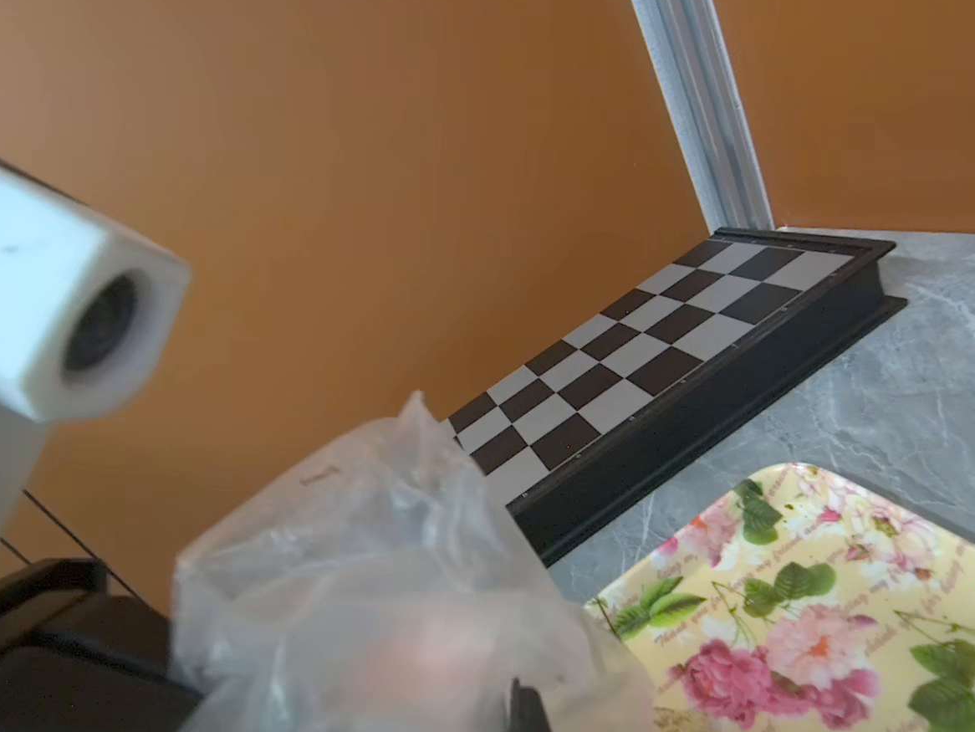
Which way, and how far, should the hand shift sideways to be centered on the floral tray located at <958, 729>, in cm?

Close to 13.1 centimeters to the right.

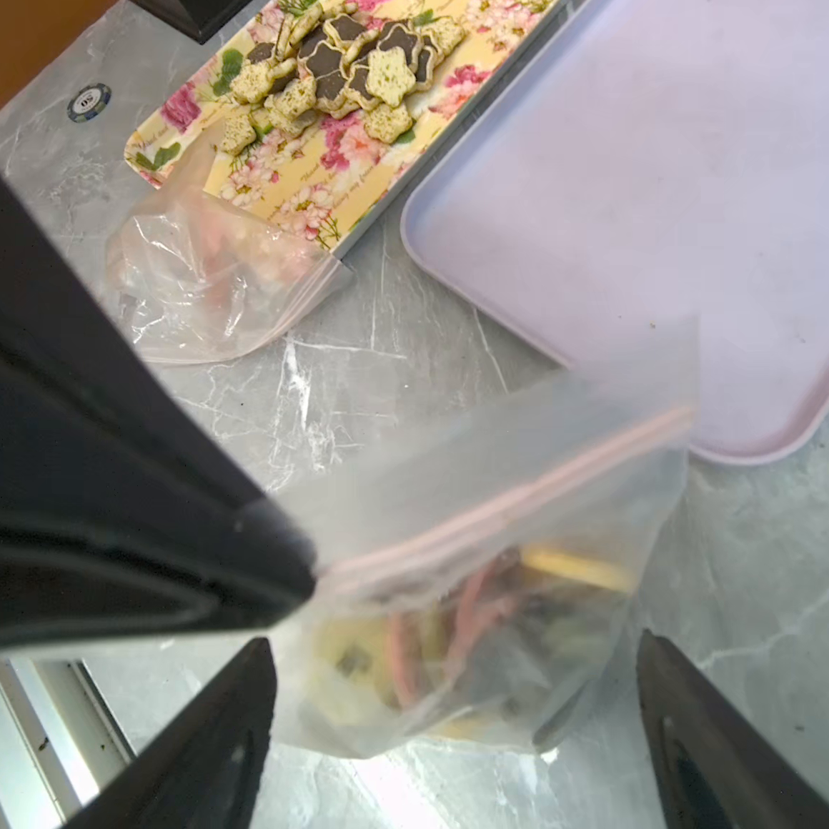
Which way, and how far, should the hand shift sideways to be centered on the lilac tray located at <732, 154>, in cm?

Close to 14.1 centimeters to the right.

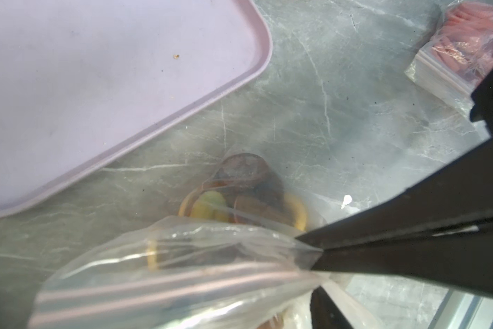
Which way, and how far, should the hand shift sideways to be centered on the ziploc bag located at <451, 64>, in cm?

Close to 18.7 centimeters to the right.

